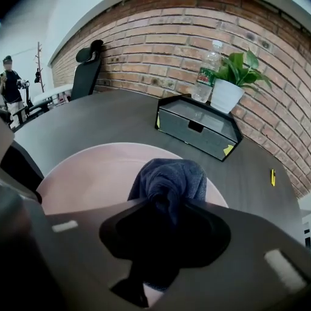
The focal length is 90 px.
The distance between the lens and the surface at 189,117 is 185 mm.
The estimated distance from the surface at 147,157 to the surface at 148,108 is 280 mm.
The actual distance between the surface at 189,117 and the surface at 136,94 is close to 432 mm.
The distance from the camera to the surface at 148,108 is 346 mm.
